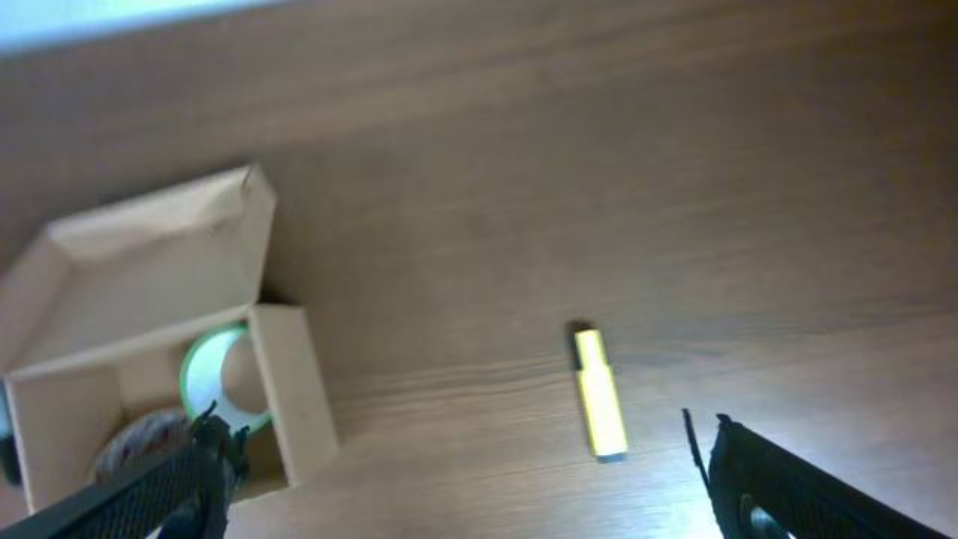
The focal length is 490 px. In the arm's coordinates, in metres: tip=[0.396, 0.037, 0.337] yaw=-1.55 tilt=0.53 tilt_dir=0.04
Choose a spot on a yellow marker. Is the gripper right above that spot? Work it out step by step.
Yellow marker: pixel (596, 387)
Going straight down, the gripper lands at: (480, 345)
Gap right in the picture ≈ 0.101 m
Gap up in the picture ≈ -0.034 m
Picture right, in the arm's axes = (cos(yaw), sin(yaw)) = (cos(-1.55), sin(-1.55)) = (0.021, -1.000)
Picture up, in the arm's axes = (-sin(yaw), cos(yaw)) = (1.000, 0.021)
Move = gap right · picture right + gap up · picture up = 0.101 · (0.021, -1.000) + (-0.034) · (1.000, 0.021) = (-0.032, -0.102) m
New position = tip + move = (0.396, 0.037) + (-0.032, -0.102) = (0.364, -0.065) m
Length of the move = √((-0.032)² + (-0.102)²) = 0.107 m
Lined up (within 0.02 m)? 0.107 ≥ 0.02, so no
